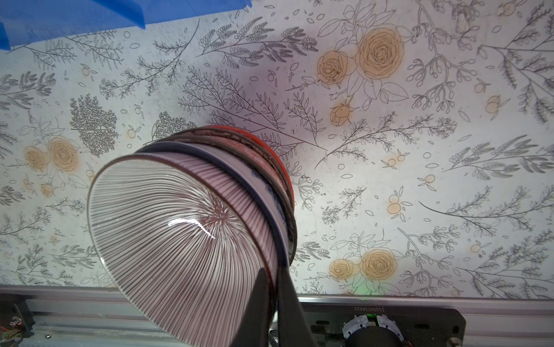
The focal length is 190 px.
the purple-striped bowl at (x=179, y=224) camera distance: 14.2 cm.
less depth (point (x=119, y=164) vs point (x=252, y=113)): Point (x=119, y=164).
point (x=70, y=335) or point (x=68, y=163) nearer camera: Point (x=68, y=163).
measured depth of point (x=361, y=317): 22.5 cm.
